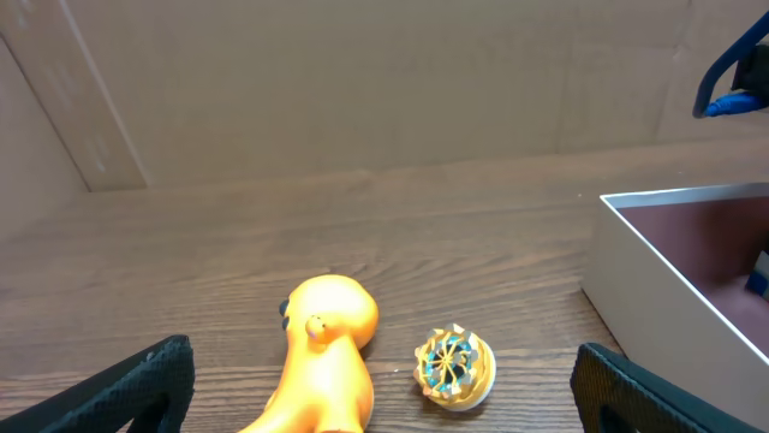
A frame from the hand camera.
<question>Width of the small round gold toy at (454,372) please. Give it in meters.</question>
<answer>0.051m</answer>
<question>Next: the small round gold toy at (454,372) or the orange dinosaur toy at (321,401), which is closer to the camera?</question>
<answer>the orange dinosaur toy</answer>
